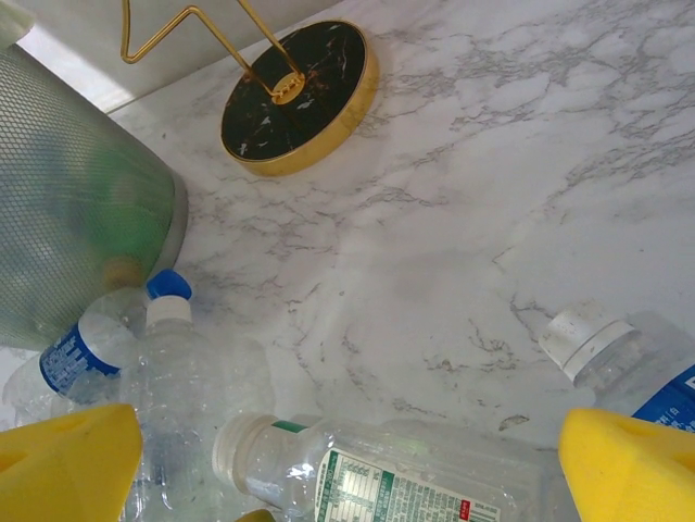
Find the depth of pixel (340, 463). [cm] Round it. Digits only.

17

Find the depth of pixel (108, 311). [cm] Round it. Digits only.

31

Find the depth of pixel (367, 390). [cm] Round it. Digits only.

25

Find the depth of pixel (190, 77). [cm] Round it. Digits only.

52

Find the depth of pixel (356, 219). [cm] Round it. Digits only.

30

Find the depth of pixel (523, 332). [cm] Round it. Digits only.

22

